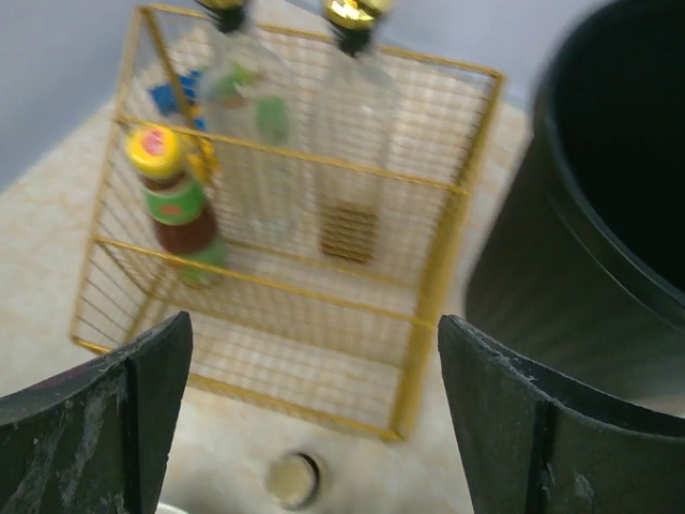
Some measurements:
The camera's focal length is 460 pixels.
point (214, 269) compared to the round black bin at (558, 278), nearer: the round black bin at (558, 278)
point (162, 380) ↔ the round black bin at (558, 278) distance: 22.3 centimeters
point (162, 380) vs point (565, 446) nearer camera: point (565, 446)
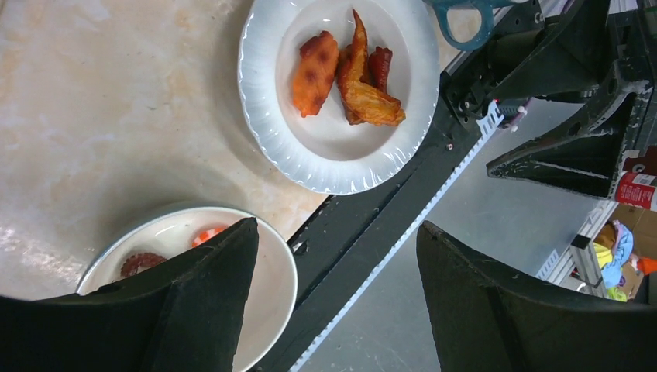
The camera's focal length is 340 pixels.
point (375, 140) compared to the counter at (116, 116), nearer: the counter at (116, 116)
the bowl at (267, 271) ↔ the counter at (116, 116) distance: 17.6 centimeters
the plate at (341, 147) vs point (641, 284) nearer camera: the plate at (341, 147)
